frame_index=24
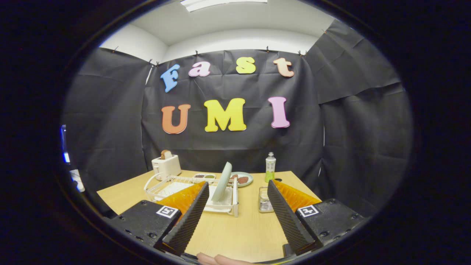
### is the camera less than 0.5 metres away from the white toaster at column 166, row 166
no

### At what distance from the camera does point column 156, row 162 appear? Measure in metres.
0.589 metres

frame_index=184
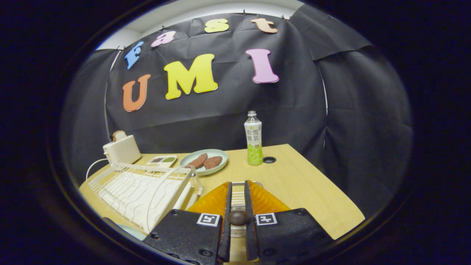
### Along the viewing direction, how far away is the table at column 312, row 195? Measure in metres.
0.202 metres

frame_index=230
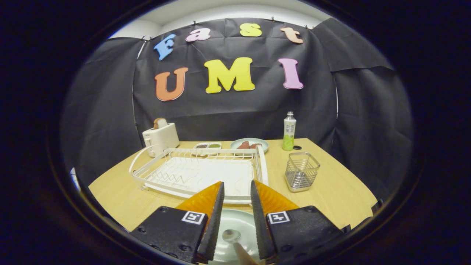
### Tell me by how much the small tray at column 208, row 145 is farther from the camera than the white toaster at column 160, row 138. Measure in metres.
0.172 metres

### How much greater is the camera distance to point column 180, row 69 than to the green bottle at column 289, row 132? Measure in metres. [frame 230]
0.168 metres

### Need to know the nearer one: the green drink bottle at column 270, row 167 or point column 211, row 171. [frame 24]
the green drink bottle at column 270, row 167

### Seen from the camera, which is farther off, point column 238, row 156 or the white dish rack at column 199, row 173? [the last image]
point column 238, row 156

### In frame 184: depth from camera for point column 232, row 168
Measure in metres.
0.409 metres

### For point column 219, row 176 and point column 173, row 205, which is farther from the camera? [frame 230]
point column 219, row 176

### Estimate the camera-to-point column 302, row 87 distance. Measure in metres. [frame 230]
0.705 metres

